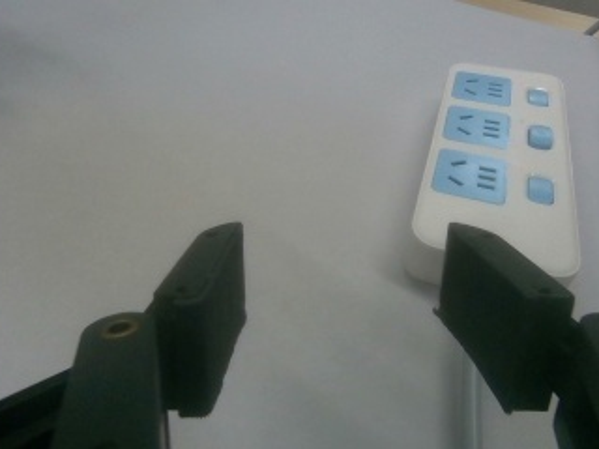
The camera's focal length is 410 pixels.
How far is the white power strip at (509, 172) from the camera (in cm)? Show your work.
True size ≈ 7.3 cm
Endpoints: (424, 174), (570, 172)
Size in the image = √((570 - 424)² + (174 - 172)²) = 146 px
Distance = focal length · true size / size in the image = 410 · 7.3 / 146 = 20.5 cm
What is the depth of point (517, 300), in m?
0.07
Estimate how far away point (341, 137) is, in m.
0.27
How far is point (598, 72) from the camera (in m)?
0.31
